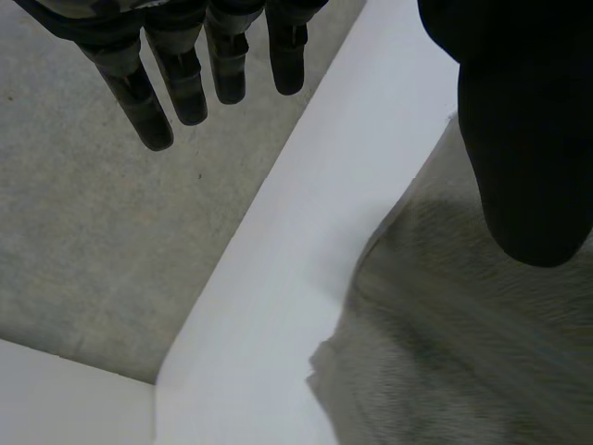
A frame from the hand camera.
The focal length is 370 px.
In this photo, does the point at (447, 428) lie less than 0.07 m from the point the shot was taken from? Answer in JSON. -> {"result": false}
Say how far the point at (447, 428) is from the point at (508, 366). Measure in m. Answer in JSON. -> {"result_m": 0.041}
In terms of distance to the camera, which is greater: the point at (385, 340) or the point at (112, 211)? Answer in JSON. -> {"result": "point at (112, 211)"}
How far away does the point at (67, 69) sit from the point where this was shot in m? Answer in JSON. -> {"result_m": 0.519}
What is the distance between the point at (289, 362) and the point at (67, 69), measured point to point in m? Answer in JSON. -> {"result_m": 0.517}
